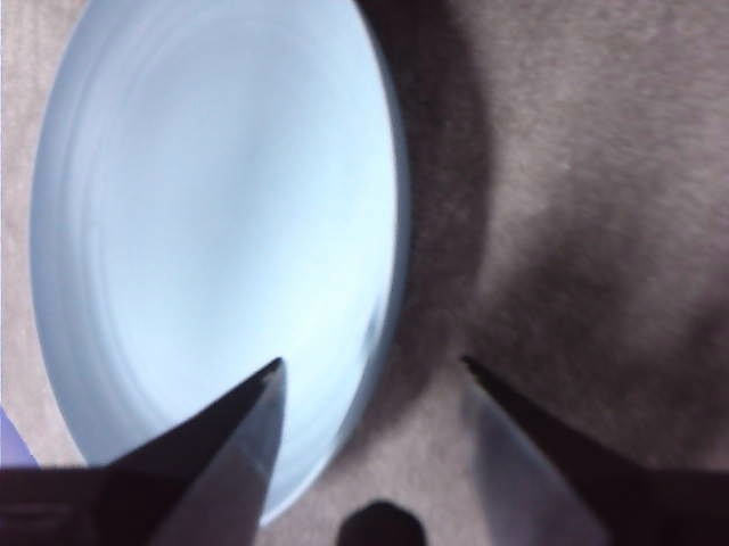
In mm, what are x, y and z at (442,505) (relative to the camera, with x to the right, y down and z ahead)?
(19, 63, 139)

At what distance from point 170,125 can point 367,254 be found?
11.7cm

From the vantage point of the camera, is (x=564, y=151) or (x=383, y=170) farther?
(x=383, y=170)

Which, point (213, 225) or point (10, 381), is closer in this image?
point (213, 225)

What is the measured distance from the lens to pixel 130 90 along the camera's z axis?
22.5 cm

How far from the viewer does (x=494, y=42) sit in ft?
0.433

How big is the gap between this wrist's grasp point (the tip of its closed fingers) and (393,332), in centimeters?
1.2

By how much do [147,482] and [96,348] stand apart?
189 mm

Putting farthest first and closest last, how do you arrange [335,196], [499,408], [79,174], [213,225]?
[79,174] → [213,225] → [335,196] → [499,408]

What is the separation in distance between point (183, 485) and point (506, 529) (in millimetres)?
62

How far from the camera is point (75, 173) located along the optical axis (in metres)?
0.237

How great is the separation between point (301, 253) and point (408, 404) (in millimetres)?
60

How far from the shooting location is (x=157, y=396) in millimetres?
211

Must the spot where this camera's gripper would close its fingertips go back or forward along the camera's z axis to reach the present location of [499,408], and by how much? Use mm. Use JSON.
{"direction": "back", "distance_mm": 32}

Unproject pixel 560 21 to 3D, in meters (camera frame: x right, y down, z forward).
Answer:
(0.044, -0.059, 0.122)

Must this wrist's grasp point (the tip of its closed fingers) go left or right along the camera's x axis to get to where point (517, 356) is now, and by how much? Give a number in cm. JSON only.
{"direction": "right", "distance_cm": 3.6}

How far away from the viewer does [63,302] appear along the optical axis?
23.3 centimetres

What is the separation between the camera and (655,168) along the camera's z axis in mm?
110

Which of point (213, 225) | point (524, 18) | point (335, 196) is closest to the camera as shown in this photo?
point (524, 18)

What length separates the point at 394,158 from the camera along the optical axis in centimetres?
11.9

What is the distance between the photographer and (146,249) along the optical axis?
222 mm

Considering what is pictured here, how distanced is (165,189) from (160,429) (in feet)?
0.320

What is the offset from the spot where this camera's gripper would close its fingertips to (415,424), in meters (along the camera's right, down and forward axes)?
(0.012, 0.017, 0.011)

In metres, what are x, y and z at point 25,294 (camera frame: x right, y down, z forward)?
(-0.210, 0.014, 0.311)

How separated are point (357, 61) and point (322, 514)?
13.9cm

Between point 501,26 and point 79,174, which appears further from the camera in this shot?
point 79,174

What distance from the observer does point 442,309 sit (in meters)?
0.140
